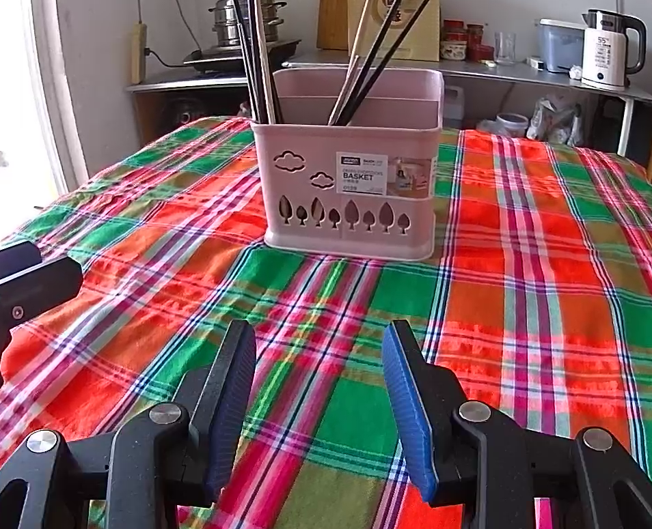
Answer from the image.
Prompt: Would you say the spot at pixel <513, 226> is behind the spot at pixel <585, 4>, depth-wise, from the camera's view? Yes or no?
Response: no

Prompt: Next: the spot at pixel <293, 29> or the spot at pixel <216, 231>, which is closer to the camera?
Response: the spot at pixel <216, 231>

Prompt: What distance is the spot at pixel <158, 110> from the camera at? I need it in meters.
Response: 1.521 metres

Prompt: What's the distance from my viewpoint to the spot at pixel <307, 439>? I need it in meters.
Response: 0.207 metres

Prompt: Say the depth of the spot at pixel <375, 383>. I need it in meters.
Response: 0.237 metres

